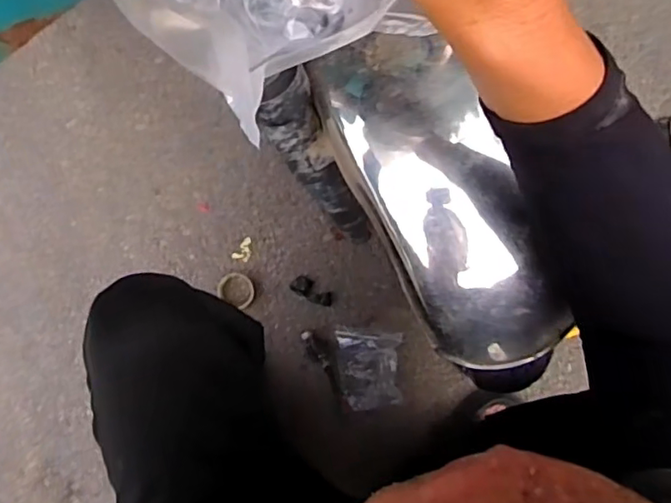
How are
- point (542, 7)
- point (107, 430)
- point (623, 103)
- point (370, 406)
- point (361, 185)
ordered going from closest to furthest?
point (542, 7) → point (623, 103) → point (361, 185) → point (107, 430) → point (370, 406)

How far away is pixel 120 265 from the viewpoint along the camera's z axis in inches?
34.39

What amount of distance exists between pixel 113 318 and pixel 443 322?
0.29 metres

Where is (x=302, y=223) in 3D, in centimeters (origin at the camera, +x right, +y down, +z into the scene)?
(-5.0, -4.2, 86.6)

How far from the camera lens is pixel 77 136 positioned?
2.902ft

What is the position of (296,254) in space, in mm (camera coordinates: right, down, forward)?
(-59, 4, 864)

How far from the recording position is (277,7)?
8.46 inches

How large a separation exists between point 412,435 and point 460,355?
0.48 m

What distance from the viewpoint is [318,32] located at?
23.0cm

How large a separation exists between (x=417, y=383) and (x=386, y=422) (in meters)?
0.07

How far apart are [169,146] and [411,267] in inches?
23.36

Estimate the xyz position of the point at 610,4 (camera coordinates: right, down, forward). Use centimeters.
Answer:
(39.4, -35.4, 84.4)

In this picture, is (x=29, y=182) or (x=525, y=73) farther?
(x=29, y=182)

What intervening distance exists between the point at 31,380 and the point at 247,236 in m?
0.40

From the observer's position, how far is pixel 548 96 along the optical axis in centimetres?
21.9

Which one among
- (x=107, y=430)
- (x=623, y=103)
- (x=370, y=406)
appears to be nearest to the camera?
(x=623, y=103)

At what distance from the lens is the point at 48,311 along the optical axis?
0.87 m

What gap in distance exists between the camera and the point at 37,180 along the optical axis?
881 millimetres

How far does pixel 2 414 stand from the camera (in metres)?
0.87

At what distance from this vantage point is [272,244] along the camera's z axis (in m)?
0.86

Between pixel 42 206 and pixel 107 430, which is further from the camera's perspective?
pixel 42 206

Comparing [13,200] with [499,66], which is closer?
[499,66]

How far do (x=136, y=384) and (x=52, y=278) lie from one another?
1.448ft
